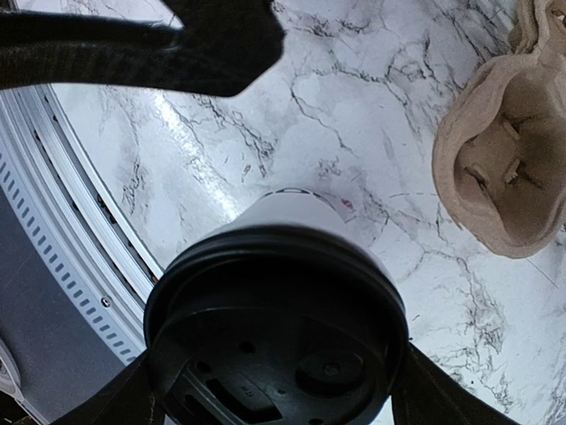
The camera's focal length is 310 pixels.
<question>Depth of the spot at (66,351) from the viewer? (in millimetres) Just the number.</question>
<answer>281</answer>
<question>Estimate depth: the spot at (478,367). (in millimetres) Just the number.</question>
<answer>229</answer>
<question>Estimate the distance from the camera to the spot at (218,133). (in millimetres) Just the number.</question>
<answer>192</answer>
